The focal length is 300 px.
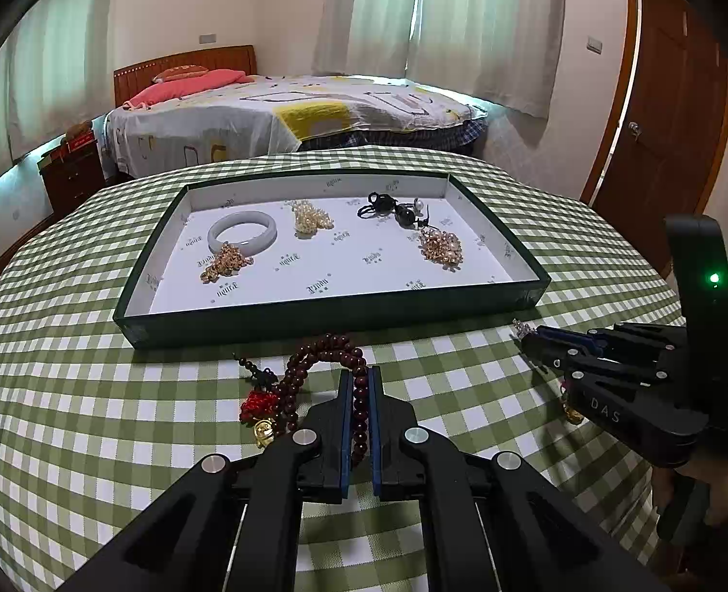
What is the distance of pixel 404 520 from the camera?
114 mm

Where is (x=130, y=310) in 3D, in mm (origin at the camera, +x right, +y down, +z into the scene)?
(-164, 9, 160)

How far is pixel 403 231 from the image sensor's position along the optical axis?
295mm

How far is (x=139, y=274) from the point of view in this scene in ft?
0.588

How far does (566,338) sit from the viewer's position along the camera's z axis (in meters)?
0.166

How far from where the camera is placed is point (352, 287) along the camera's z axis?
229mm

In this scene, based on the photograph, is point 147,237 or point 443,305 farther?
point 147,237

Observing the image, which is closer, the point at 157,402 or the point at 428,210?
the point at 157,402

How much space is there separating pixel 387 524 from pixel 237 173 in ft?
1.501

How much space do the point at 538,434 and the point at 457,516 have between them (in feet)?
0.480

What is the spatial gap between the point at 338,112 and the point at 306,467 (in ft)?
2.380

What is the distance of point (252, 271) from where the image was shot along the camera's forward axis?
232mm

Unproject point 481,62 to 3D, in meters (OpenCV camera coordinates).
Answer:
(0.636, -1.268, 1.137)

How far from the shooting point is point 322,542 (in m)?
0.103

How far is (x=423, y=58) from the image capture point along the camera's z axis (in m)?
1.324

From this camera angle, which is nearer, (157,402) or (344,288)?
(157,402)

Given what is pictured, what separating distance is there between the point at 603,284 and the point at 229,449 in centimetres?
41.7

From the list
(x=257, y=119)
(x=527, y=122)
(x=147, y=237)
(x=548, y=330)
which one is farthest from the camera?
(x=527, y=122)

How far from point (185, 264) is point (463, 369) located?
0.244 m

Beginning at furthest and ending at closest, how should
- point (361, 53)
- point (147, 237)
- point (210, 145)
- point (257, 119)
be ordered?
point (361, 53)
point (210, 145)
point (257, 119)
point (147, 237)

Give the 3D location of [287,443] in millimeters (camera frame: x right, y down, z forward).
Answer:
(-21, 40, 71)

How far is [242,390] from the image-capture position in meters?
0.159

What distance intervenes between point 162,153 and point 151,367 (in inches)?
42.13
